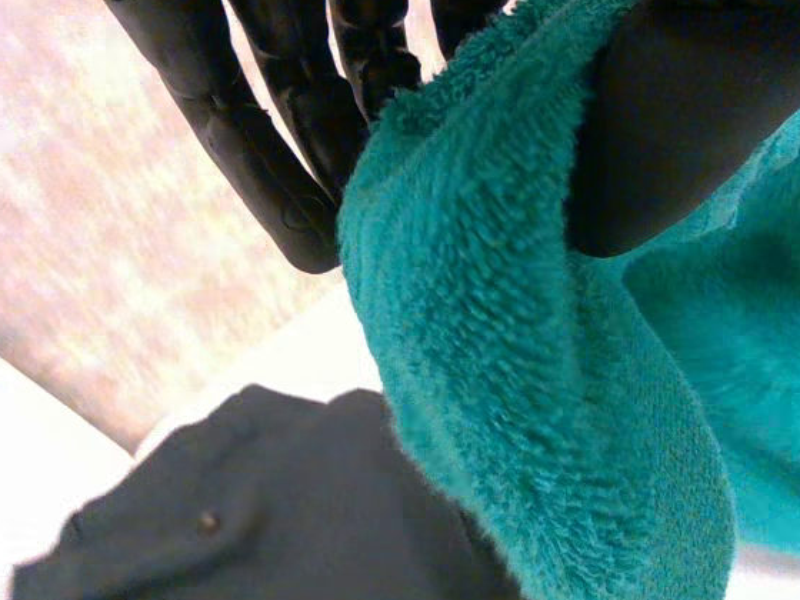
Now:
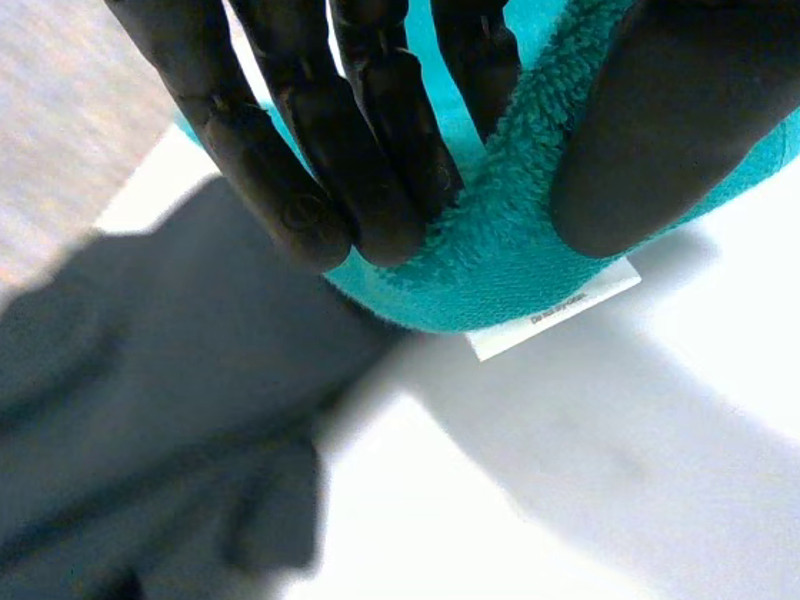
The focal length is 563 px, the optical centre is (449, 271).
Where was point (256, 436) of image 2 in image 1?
out of view
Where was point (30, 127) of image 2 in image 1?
[229, 271]
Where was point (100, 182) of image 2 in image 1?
[264, 321]
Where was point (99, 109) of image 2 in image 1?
[283, 266]
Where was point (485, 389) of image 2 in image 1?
out of view
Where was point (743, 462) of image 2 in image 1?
out of view
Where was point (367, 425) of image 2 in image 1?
out of view
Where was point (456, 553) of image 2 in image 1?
out of view
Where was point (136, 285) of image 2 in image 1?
[289, 486]
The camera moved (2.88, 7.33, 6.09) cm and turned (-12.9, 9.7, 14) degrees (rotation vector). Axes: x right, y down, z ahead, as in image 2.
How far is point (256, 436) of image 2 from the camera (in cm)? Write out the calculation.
Match in image 1: out of view, so can't triangulate
Depth by eye ≈ 19.9 cm
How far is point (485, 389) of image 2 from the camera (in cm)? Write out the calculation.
Match in image 1: out of view, so can't triangulate
Depth by eye ≈ 20.3 cm
